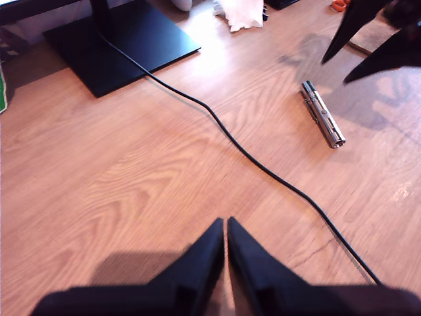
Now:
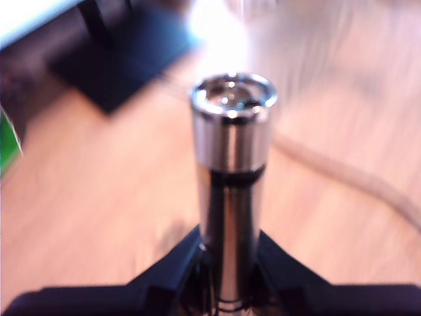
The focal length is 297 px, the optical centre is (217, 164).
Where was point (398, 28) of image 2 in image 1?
hidden
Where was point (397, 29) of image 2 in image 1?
hidden
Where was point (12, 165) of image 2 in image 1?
out of view
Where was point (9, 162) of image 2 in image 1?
out of view
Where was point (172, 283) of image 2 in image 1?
on the gripper
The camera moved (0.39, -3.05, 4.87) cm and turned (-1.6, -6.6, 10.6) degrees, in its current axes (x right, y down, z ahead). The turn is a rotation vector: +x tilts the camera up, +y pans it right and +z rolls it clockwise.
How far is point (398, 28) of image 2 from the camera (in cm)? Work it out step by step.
Same point in image 1: hidden, so can't triangulate
Depth by eye ≈ 39.7 cm
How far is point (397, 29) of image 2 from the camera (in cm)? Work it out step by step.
Same point in image 1: hidden, so can't triangulate
Depth by eye ≈ 39.7 cm
